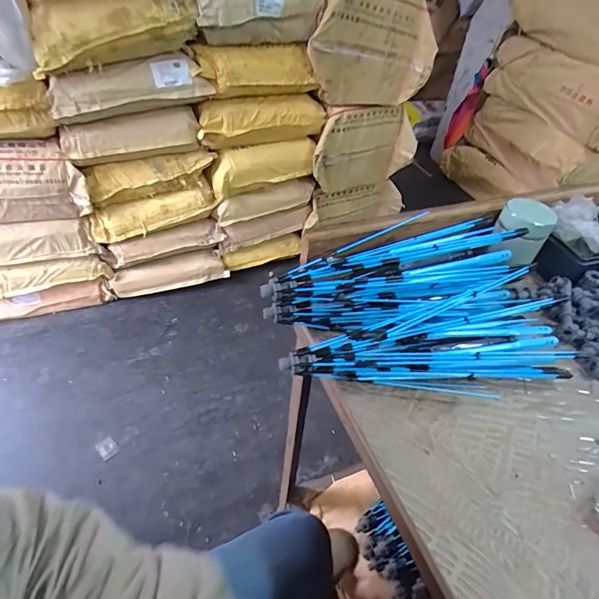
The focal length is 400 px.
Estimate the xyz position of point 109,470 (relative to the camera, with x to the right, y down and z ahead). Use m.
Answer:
(-0.504, 0.455, 1.073)

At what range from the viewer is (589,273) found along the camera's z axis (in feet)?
1.808

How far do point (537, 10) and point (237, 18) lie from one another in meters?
1.347

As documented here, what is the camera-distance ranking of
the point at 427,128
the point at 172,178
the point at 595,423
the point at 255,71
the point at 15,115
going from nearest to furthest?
the point at 595,423
the point at 15,115
the point at 255,71
the point at 172,178
the point at 427,128

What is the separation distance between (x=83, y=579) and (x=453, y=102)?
2.460m

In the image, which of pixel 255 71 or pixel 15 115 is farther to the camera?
pixel 255 71

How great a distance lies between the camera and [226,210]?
141.4 cm

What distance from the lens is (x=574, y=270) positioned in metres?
0.567

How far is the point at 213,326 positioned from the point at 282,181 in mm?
581

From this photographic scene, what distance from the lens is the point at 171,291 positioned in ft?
4.971

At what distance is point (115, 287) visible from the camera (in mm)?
1433

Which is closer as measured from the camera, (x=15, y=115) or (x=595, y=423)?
(x=595, y=423)

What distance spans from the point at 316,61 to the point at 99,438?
125.7cm

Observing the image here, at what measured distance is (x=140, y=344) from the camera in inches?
52.65

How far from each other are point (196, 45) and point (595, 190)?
3.383 feet

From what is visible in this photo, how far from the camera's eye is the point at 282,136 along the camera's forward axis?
1.349m

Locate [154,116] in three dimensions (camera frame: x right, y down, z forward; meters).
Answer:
(-0.425, -0.536, 1.180)

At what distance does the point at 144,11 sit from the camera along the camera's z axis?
3.400 ft

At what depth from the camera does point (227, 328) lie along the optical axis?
1457 millimetres

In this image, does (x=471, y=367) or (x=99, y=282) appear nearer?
(x=471, y=367)

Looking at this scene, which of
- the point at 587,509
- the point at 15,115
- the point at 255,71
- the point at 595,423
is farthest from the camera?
the point at 255,71

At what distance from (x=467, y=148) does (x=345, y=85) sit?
1.066 meters

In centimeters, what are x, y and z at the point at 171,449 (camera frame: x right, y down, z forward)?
(-35.2, 41.4, 111.3)
